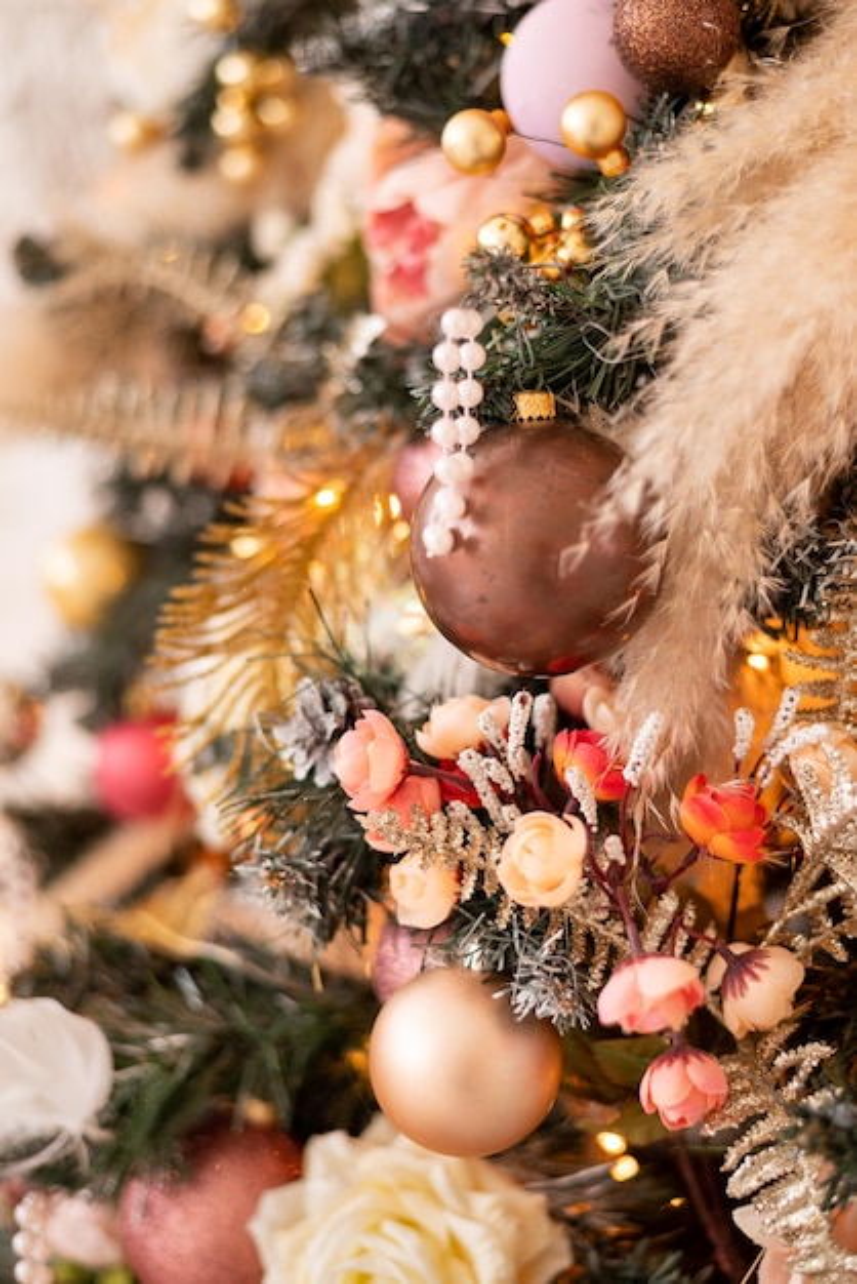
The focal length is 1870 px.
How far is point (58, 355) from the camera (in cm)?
103.3
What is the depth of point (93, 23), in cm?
108.9
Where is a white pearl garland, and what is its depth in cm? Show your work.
Location: (454, 423)
Edges: (439, 556), (464, 308)
Apparent size = sqrt((464 - 439)^2 + (556 - 308)^2) = 249 px
Physical size: about 7.8 cm
Distance = focal length * physical size / apparent size = 1870 * 7.8 / 249 = 58.6 cm
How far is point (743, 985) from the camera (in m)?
0.58
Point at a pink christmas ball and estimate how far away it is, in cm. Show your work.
Location: (136, 770)
Edges: (132, 718), (138, 819)
Apparent size = sqrt((138 - 132)^2 + (819 - 718)^2) = 101 px
Physical size: about 5.6 cm
Distance = focal length * physical size / apparent size = 1870 * 5.6 / 101 = 103.7 cm
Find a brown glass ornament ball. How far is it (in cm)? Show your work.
Location: (534, 554)
Edges: (527, 675), (540, 423)
Apparent size = sqrt((540 - 527)^2 + (675 - 423)^2) = 252 px
Physical size: about 7.9 cm
Distance = focal length * physical size / apparent size = 1870 * 7.9 / 252 = 58.6 cm
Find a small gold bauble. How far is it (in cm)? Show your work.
Location: (462, 1063)
Edges: (384, 1006), (540, 1120)
Apparent size = sqrt((540 - 384)^2 + (1120 - 1006)^2) = 193 px
Physical size: about 6.3 cm
Distance = focal length * physical size / apparent size = 1870 * 6.3 / 193 = 61.0 cm
